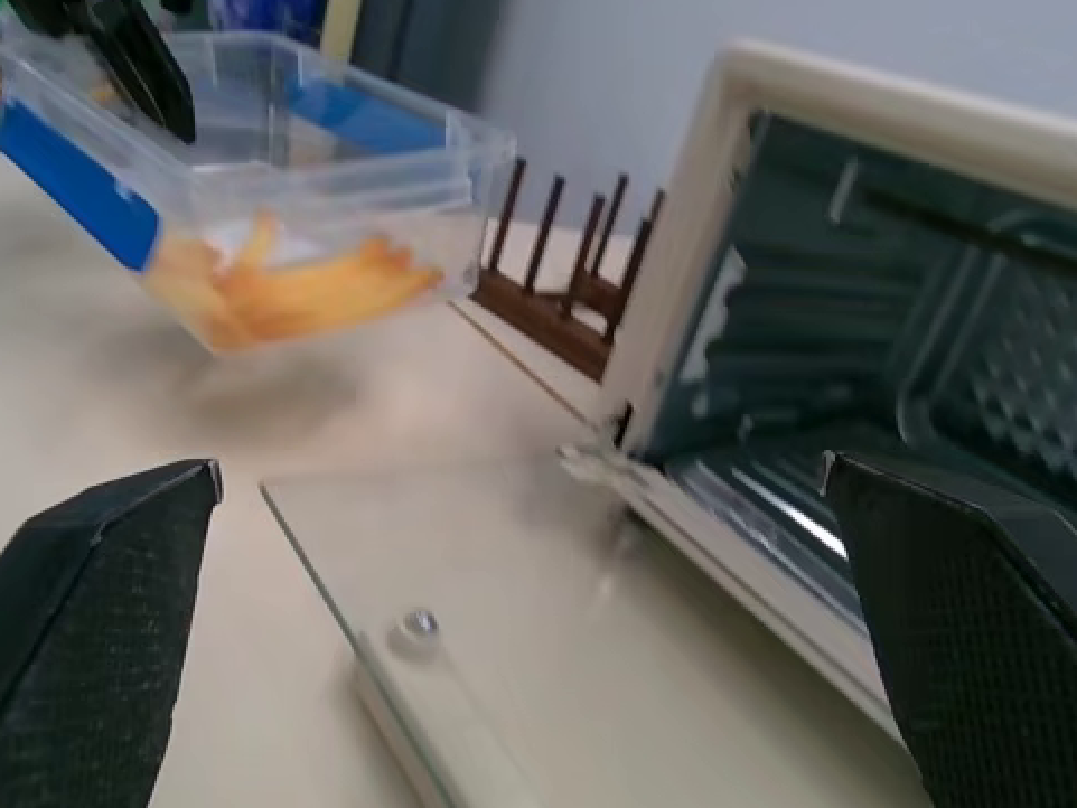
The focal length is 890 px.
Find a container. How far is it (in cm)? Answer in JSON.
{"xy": [377, 218], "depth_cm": 33.2}
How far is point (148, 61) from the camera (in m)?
0.374
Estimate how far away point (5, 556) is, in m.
0.070
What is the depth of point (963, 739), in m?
0.075
